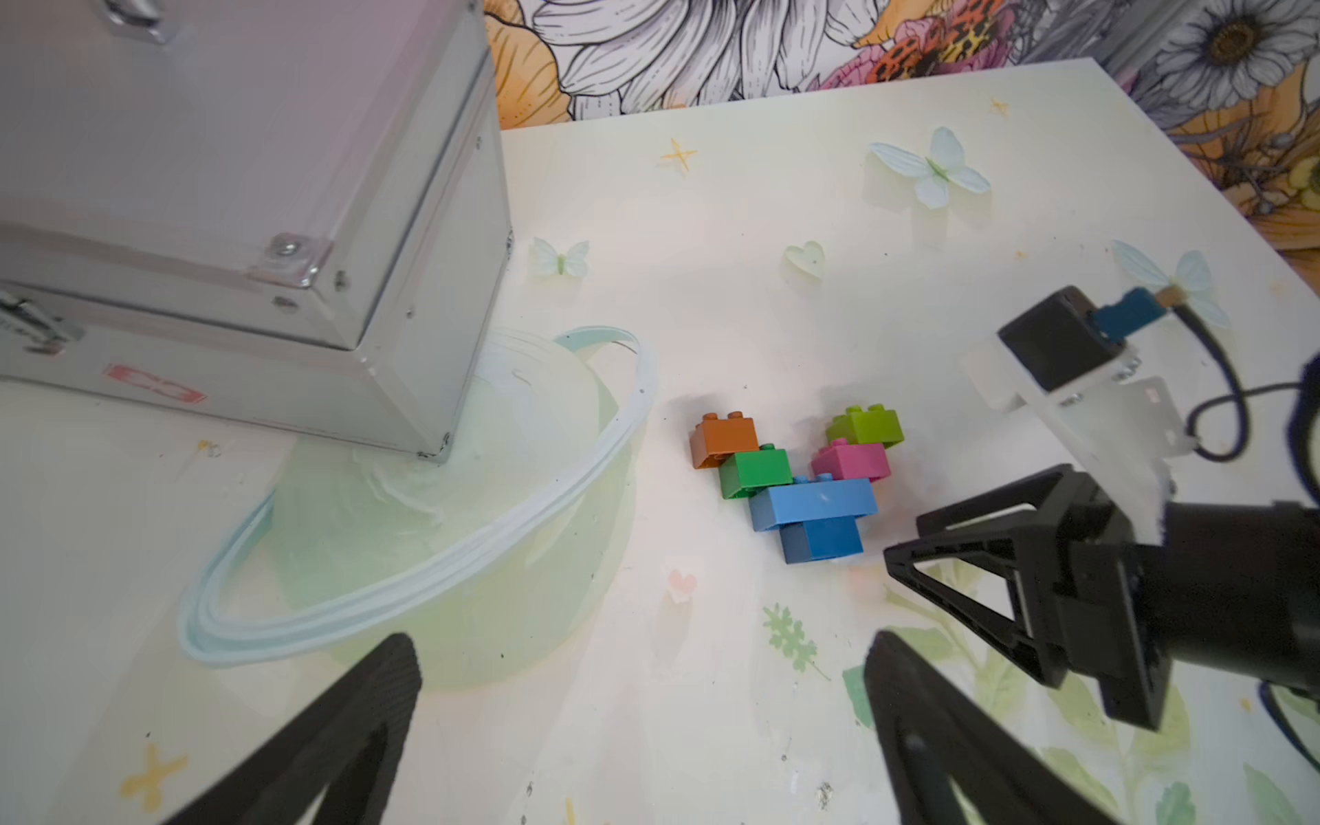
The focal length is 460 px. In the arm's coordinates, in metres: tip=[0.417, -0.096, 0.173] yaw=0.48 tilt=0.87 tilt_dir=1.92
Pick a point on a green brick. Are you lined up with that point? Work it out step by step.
Green brick: at (863, 425)
Spot straight below the gripper: (598, 625)
Offset right in the picture ≈ 0.166 m
Offset up in the picture ≈ 0.109 m
Picture right, in the arm's axes = (cos(yaw), sin(yaw)) = (cos(0.48), sin(0.48)) = (0.887, 0.462)
Picture up, in the arm's axes = (-sin(yaw), cos(yaw)) = (-0.462, 0.887)
Move = offset right × picture right + offset up × picture up = 0.166 × (0.887, 0.462) + 0.109 × (-0.462, 0.887) = (0.097, 0.173) m
Target = tip + move = (0.417, -0.096) + (0.097, 0.173) = (0.514, 0.077) m
Length of the move = √(0.097² + 0.173²) = 0.198 m
Lined up (within 0.02 m)? 0.198 ≥ 0.02, so no
